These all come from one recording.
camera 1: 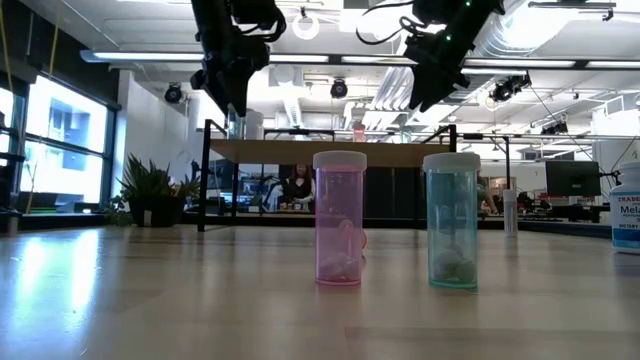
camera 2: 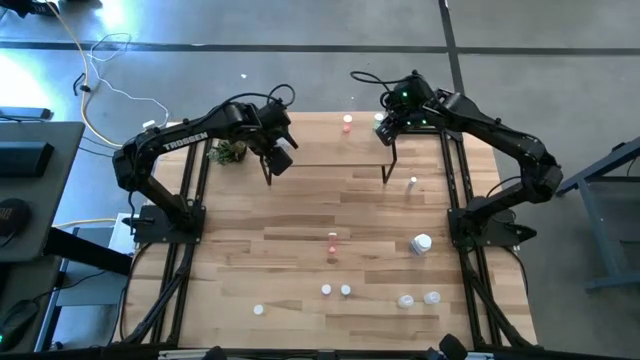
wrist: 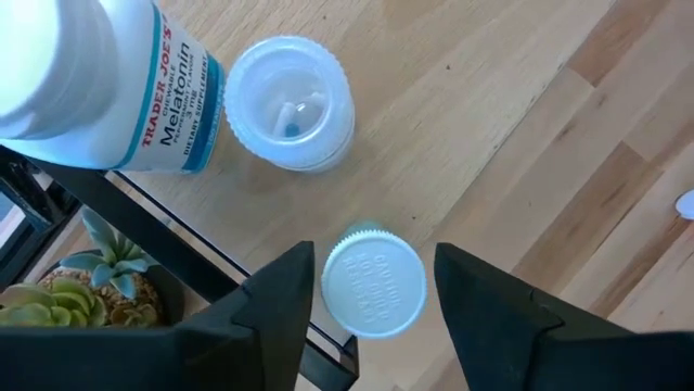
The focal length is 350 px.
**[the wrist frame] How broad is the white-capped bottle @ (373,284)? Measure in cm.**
2.6 centimeters

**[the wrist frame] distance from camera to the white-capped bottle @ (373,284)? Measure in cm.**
8.7 centimeters

